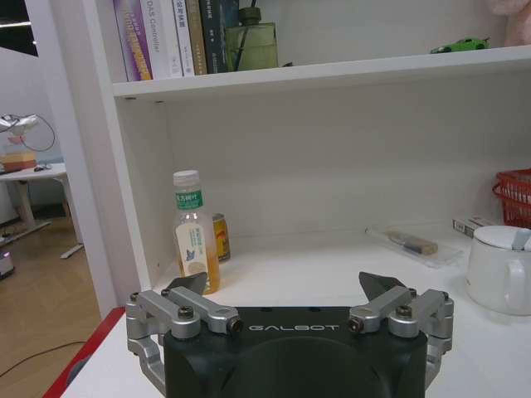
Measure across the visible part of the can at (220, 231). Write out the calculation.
True size ≈ 9.7 cm
Opposite edges: (218, 213), (224, 260)
Apparent size = √((224 − 218)² + (260 − 213)²) = 47 px
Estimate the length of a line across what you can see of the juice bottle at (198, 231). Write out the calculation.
True size ≈ 6.1 cm
Opposite edges: (174, 235), (212, 229)
Apparent size = √((212 − 174)² + (235 − 229)²) = 38 px
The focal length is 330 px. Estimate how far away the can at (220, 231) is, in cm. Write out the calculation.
Distance = focal length × true size ÷ apparent size = 330 × 9.7 ÷ 47 = 68.1 cm
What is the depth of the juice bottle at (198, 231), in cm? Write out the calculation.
Distance = focal length × true size ÷ apparent size = 330 × 6.1 ÷ 38 = 53.0 cm
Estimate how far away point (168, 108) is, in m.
0.714
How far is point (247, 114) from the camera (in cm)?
71.7
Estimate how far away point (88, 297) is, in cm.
206.4
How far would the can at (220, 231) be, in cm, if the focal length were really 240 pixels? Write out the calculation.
Distance = focal length × true size ÷ apparent size = 240 × 9.7 ÷ 47 = 49.5 cm
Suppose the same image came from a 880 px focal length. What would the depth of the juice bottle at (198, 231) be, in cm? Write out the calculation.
Distance = focal length × true size ÷ apparent size = 880 × 6.1 ÷ 38 = 141.3 cm
